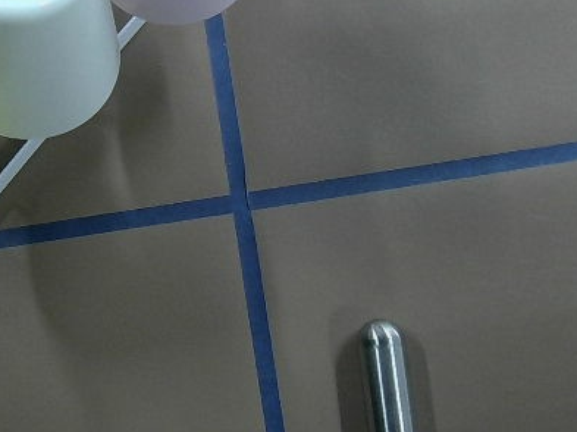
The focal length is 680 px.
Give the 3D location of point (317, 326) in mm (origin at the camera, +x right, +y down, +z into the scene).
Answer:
(15, 58, 358)

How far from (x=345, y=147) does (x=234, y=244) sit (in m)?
0.08

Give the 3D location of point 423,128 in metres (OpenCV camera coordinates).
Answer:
(0.070, -0.046, 0.366)

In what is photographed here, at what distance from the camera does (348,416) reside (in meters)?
0.36

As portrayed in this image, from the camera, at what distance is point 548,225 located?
14.41 inches

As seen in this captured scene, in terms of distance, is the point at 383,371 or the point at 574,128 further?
the point at 574,128

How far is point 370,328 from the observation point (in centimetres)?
34.8

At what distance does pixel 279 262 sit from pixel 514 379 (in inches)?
5.39

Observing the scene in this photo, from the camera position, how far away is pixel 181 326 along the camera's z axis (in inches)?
13.98

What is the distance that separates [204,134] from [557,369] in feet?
0.73

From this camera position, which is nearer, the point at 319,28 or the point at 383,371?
the point at 383,371

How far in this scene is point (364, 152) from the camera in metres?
0.36

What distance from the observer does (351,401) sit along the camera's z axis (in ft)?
1.17

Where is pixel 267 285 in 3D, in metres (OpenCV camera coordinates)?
(-0.011, 0.037, 0.358)

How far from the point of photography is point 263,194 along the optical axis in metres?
0.36

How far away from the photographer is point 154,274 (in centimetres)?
35.6

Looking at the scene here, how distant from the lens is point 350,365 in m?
0.36

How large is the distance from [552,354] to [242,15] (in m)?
0.24

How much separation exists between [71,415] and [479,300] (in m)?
0.22

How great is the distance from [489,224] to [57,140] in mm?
231
